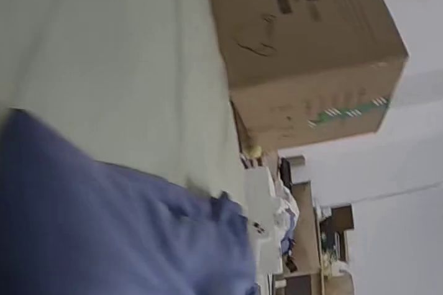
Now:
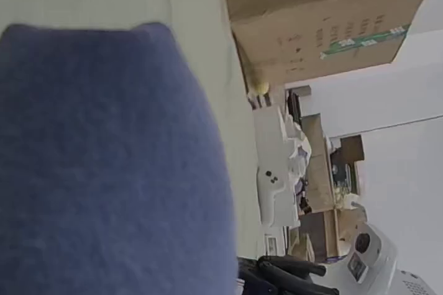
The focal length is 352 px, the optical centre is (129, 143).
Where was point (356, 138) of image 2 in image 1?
[347, 208]
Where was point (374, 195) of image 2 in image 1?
[362, 263]
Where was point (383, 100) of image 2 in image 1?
[373, 171]
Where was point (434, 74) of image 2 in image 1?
[424, 145]
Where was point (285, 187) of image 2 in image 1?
[271, 238]
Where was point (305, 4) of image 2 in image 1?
[295, 76]
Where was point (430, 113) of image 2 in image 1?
[420, 183]
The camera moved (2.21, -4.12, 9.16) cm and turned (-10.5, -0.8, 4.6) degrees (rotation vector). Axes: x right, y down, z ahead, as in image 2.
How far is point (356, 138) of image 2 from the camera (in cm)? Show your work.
Match in image 1: (347, 208)
Lens distortion: too large to triangulate
Estimated depth ≈ 269.9 cm
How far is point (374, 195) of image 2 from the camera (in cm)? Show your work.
Match in image 1: (362, 263)
Lens distortion: too large to triangulate
Estimated depth ≈ 261.4 cm
